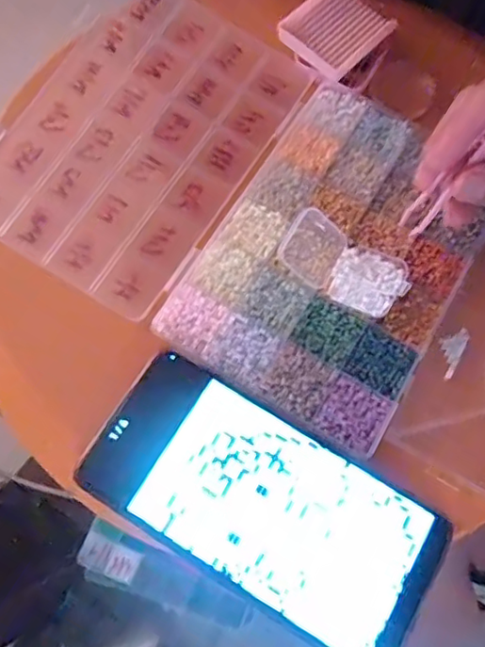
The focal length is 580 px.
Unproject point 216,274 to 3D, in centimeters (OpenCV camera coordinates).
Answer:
(-1.4, -2.7, 31.2)

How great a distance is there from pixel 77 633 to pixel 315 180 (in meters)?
0.518

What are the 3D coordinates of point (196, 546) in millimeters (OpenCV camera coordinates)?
(-20, 100, 269)

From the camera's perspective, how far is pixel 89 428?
0.289 meters

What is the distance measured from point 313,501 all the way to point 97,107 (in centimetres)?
25.1

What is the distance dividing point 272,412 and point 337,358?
4.4 centimetres

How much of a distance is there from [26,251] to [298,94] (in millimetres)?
182

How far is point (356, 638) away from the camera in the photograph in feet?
0.836

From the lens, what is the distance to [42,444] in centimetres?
29.2

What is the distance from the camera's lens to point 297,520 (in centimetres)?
27.4

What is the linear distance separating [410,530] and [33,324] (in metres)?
0.213

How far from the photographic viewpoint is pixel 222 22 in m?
0.345

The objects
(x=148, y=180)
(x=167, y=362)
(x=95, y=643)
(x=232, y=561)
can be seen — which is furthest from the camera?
(x=95, y=643)

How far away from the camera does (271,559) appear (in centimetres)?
26.8

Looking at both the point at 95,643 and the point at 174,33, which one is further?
the point at 95,643

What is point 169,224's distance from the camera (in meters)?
0.322

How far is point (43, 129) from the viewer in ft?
1.109

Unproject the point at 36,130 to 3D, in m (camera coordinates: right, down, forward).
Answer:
(-0.120, -0.113, 0.338)

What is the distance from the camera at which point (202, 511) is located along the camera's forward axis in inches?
10.82

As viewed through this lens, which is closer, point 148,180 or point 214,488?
point 214,488

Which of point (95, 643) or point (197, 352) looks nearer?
point (197, 352)

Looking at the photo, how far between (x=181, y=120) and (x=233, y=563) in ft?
0.791

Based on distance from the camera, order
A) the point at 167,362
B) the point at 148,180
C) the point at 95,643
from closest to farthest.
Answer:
the point at 167,362 → the point at 148,180 → the point at 95,643
